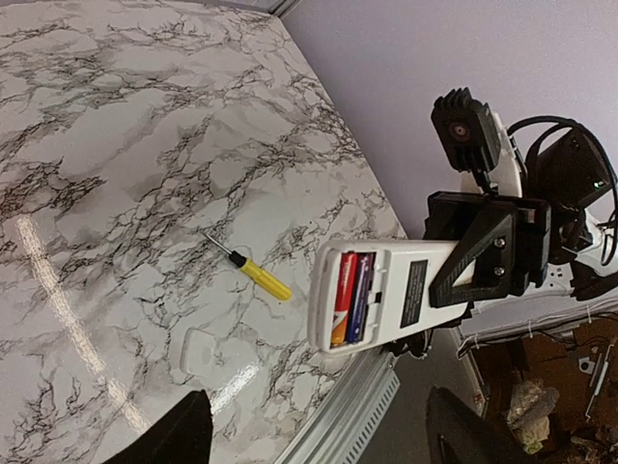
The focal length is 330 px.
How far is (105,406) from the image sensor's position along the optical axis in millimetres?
235

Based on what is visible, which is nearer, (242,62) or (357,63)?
(242,62)

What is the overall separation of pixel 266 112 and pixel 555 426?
315.7 cm

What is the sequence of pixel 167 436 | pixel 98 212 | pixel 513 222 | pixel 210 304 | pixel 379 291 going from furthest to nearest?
pixel 210 304
pixel 98 212
pixel 513 222
pixel 379 291
pixel 167 436

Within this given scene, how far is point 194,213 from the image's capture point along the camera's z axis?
0.379m

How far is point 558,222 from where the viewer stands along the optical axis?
9.98 inches

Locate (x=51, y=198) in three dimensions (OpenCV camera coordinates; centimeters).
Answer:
(-26.6, -4.1, 25.5)

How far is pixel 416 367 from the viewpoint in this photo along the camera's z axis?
2.009 ft

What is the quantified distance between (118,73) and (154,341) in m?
0.343

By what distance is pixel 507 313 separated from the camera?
28.56 inches

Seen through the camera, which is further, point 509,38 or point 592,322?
point 592,322

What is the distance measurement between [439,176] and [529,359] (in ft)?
6.410

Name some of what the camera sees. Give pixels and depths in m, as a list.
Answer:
- small yellow-handled screwdriver (263,277): 0.405 m
- slim white rectangular remote control (391,269): 0.157 m

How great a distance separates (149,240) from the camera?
1.069ft

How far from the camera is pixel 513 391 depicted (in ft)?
5.344

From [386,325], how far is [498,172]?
13.8 cm

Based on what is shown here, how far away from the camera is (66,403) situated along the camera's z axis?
0.686 feet

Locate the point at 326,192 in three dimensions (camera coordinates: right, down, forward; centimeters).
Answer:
(2.1, -8.3, 58.3)
